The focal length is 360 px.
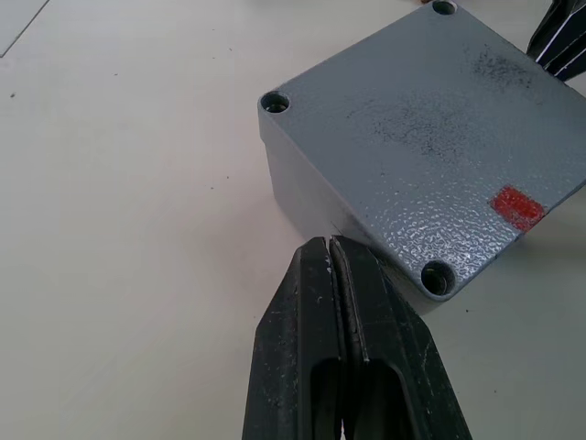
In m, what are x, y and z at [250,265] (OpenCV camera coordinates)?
(-0.014, 0.015, 0.120)

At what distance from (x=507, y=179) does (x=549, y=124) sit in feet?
0.072

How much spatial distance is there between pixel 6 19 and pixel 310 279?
21.5cm

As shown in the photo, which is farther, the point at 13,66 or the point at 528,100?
the point at 13,66

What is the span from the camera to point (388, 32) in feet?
0.317

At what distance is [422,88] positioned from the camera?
0.091 m

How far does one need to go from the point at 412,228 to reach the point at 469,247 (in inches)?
0.52

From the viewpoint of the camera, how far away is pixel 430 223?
7.7 cm

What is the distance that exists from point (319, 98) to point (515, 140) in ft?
0.165

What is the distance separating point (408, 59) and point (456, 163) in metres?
0.032

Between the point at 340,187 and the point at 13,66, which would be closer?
the point at 340,187

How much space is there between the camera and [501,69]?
9.6 cm

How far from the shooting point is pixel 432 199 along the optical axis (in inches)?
3.09

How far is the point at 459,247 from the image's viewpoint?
0.243 ft

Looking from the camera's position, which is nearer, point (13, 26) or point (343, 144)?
point (343, 144)

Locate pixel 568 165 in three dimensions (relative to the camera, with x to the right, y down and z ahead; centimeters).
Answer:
(6.5, -1.3, 8.4)

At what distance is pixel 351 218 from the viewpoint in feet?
0.281

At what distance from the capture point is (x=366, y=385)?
0.056 metres

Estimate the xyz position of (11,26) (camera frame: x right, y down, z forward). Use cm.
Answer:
(-14.0, -9.6, 17.6)

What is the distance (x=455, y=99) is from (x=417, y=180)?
28mm

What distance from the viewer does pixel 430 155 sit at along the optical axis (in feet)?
0.275
